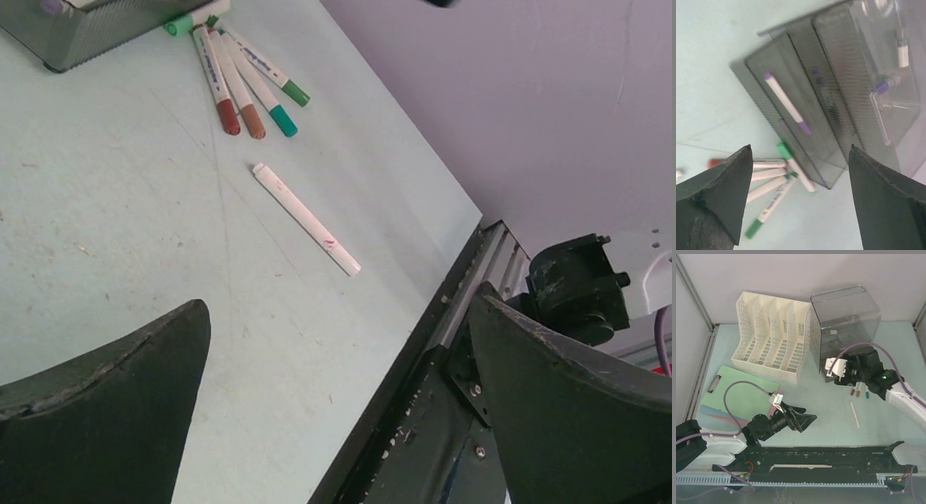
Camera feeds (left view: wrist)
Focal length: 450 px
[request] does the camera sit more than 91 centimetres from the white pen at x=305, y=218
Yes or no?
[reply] No.
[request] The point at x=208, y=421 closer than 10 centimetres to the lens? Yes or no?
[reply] No.
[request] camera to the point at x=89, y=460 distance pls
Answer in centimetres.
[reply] 8.0 centimetres.
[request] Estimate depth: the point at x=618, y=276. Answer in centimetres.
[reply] 36.5 centimetres.
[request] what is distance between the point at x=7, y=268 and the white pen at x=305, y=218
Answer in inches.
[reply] 8.3 inches.
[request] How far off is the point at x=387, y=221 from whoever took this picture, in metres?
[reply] 0.485 metres.
